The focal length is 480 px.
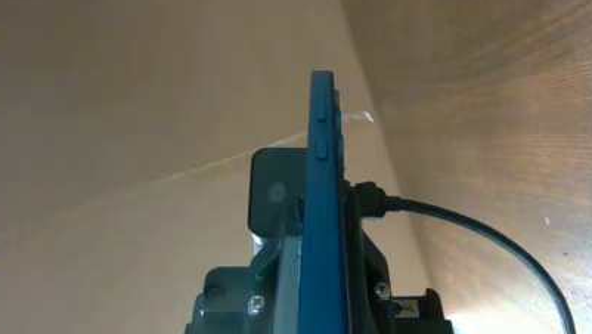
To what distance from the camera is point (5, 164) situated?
0.831m

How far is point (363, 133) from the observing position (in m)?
0.844

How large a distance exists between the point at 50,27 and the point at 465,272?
75.8cm

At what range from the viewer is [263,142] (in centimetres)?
84.6

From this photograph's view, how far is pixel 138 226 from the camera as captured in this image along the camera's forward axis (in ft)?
2.765

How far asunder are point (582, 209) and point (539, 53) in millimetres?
113

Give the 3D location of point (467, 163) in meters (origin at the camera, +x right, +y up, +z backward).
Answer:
(0.186, 0.004, -0.506)

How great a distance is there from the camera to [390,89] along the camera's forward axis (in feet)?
2.327

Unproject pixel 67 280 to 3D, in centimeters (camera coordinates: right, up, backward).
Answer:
(-38.9, -19.4, -84.3)

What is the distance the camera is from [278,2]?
840mm

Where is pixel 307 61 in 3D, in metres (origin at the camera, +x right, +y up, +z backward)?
(0.023, 0.183, -0.843)

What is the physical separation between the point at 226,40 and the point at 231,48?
0.047ft

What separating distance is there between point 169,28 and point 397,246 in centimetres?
54.9

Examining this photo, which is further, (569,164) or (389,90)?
(389,90)

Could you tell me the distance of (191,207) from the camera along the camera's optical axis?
84.4 centimetres

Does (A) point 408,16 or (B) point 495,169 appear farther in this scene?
(A) point 408,16

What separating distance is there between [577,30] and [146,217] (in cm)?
72.8

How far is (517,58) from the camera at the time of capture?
0.346 m

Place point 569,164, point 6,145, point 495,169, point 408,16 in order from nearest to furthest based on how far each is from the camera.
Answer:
point 569,164 < point 495,169 < point 408,16 < point 6,145

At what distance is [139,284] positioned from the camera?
0.848 metres

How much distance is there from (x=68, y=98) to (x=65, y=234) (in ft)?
0.750

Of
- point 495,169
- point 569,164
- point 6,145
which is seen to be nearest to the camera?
point 569,164
